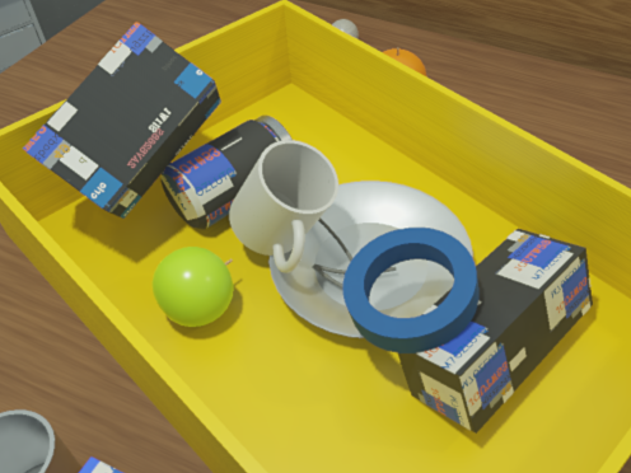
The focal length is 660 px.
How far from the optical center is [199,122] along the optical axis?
681mm

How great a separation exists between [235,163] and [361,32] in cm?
39.9

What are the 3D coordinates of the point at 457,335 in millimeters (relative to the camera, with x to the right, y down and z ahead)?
(114, 79, 523)

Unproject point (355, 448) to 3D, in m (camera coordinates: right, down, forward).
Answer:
(0.034, 0.174, 0.552)

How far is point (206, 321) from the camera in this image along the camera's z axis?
61.2 cm

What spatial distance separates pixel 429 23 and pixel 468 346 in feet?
2.187

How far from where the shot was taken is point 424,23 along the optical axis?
1.026 metres

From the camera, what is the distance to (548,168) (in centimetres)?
61.9

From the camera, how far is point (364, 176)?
0.766 meters

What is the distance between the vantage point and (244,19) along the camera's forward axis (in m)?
0.786

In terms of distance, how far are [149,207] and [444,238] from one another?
1.154 feet

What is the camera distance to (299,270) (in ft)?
2.187

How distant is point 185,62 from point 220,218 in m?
0.164

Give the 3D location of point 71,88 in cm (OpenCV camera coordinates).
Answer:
(-32.5, -20.0, 91.2)

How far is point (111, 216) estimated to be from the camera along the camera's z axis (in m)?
0.744

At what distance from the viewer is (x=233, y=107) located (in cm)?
84.7
